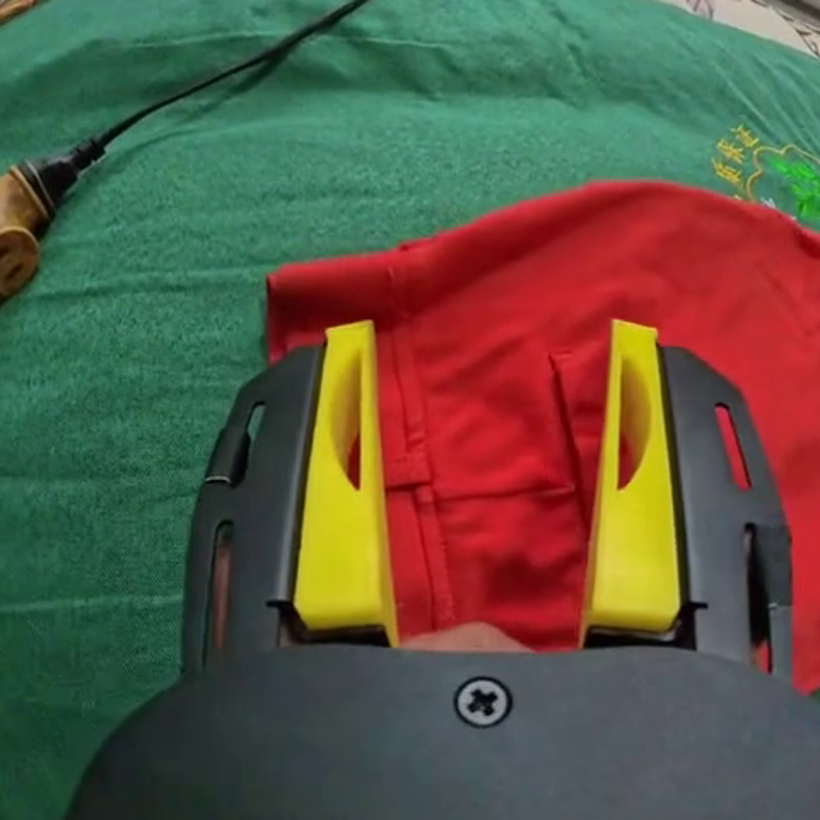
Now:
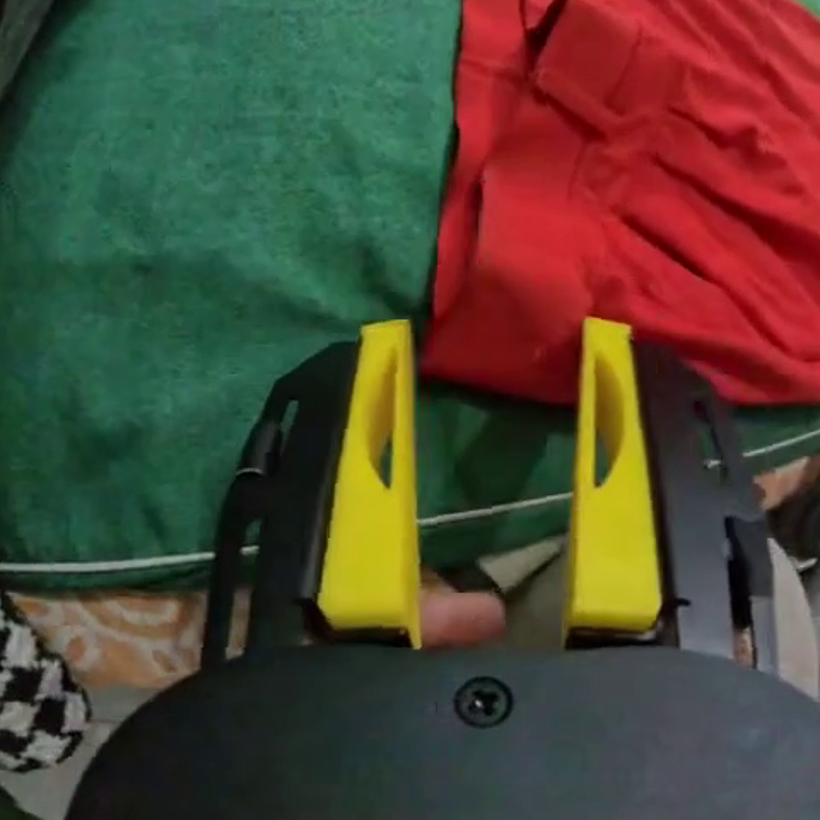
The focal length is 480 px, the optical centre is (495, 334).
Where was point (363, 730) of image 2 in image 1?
on the gripper
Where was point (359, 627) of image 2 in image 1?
on the gripper
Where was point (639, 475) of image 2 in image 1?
moved
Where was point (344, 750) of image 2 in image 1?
on the gripper
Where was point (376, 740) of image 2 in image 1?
on the gripper
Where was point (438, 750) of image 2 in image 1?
on the gripper
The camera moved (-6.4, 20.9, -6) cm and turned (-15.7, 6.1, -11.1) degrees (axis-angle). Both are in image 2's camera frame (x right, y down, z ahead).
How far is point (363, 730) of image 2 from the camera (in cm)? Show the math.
Same point in image 1: it moves with the camera, so can't triangulate
Depth ≈ 4.2 cm
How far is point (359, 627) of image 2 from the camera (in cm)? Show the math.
Same point in image 1: it moves with the camera, so can't triangulate
Depth ≈ 6.2 cm
